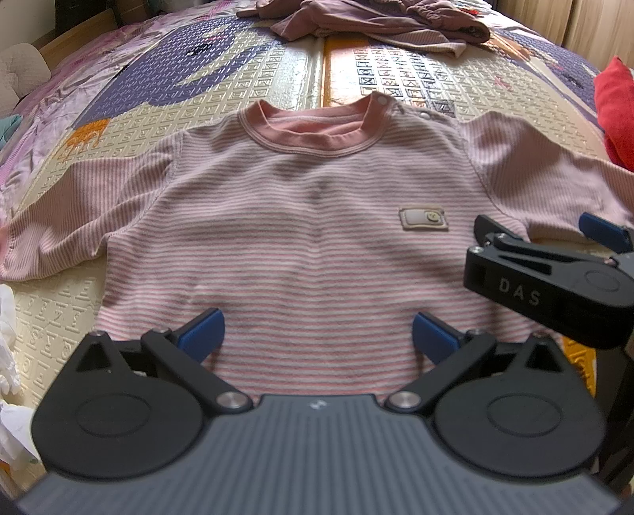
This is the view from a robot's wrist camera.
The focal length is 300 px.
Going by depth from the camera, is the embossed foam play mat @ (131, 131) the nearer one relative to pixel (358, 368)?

No.

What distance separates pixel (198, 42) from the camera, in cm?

About 42.8 cm.

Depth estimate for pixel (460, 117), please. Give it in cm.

About 25.0 cm.

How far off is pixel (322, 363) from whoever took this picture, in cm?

About 14.1 cm.

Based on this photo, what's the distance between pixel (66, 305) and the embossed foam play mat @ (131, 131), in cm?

About 21.2 cm.

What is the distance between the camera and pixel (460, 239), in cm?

About 17.5 cm.

